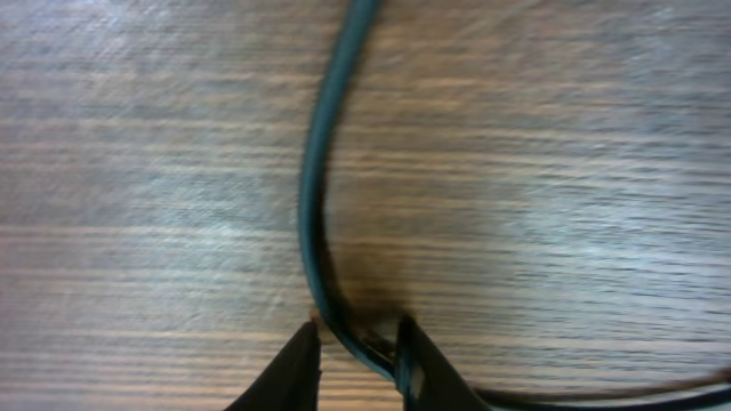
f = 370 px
The range from the camera to point (489, 151) is 6.7 cm.
The range from the camera to point (604, 378) is 9.7 cm.
The range from the camera to point (34, 137) is 7.1 cm.
The range from the camera to point (234, 244) is 8.1 cm.
